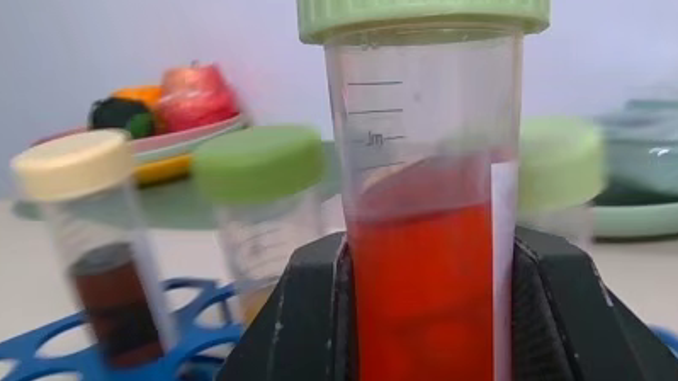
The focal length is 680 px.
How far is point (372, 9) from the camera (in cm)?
7.4
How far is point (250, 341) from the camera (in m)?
0.073
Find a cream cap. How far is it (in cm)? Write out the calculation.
Position in the image: (72, 167)
Edge pixels: (18, 180), (131, 151)
Apparent span = √((131 - 18)² + (180 - 151)²) = 117 px
True span ≈ 3.3 cm
Distance = focal length × true span / apparent span = 680 × 3.3 / 117 = 19.2 cm
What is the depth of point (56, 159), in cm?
19.5
